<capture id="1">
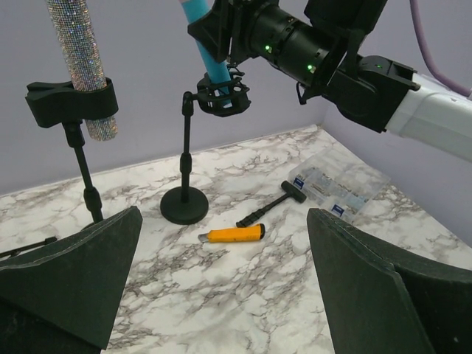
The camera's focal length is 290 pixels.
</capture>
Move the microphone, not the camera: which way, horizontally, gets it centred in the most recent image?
Right.
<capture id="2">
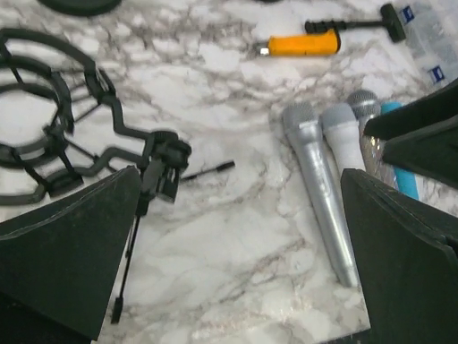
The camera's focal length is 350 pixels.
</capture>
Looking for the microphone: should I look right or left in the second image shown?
Right.
